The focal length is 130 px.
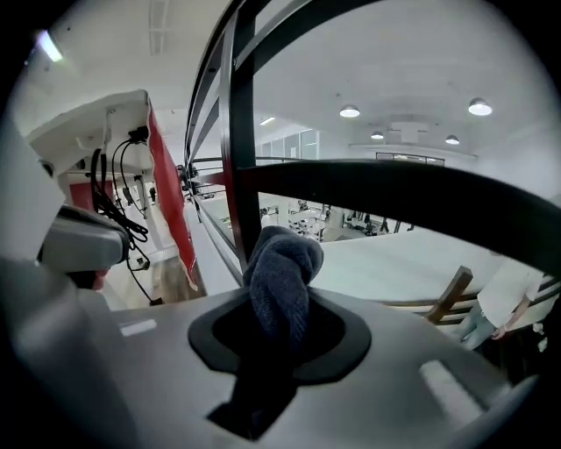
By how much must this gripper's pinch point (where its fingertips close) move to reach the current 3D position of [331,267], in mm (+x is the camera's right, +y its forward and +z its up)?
(774, 1920, -688)

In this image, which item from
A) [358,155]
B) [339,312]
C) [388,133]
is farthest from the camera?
[358,155]

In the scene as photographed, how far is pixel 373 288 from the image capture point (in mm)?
1501

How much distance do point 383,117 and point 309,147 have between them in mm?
3451

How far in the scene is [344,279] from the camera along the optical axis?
1.862 metres

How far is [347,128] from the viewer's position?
515.0 centimetres

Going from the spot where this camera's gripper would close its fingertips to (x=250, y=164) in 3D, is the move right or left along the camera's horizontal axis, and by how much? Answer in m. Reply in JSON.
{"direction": "left", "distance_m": 0.044}

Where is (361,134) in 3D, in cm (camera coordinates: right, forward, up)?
(391.2, 548.1, 444.8)

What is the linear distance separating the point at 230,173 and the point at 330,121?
595.4 cm

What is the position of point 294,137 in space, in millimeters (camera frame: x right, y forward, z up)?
(480, 5457, 3874)

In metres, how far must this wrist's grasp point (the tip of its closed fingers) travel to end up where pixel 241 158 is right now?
0.171

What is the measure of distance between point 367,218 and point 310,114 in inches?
235.60

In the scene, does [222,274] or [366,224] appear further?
[366,224]

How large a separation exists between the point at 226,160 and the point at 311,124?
16.651ft

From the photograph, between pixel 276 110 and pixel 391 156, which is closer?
pixel 276 110

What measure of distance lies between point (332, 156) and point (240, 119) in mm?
6525

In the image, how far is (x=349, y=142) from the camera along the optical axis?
235.59 inches

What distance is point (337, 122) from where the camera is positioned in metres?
4.530

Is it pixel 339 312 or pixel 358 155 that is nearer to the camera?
pixel 339 312

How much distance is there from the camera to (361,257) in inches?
62.82

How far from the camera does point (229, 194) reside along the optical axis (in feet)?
0.703

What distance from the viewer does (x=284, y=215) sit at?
13.779ft

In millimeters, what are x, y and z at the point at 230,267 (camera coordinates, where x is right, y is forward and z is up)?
(-213, 496, -179)

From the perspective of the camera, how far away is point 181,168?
312.5 centimetres

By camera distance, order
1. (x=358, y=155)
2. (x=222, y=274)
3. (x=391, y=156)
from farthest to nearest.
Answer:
(x=358, y=155) > (x=391, y=156) > (x=222, y=274)

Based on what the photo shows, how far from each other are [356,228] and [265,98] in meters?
7.576

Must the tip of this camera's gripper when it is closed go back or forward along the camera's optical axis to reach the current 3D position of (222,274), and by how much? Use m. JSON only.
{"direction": "forward", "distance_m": 0.544}
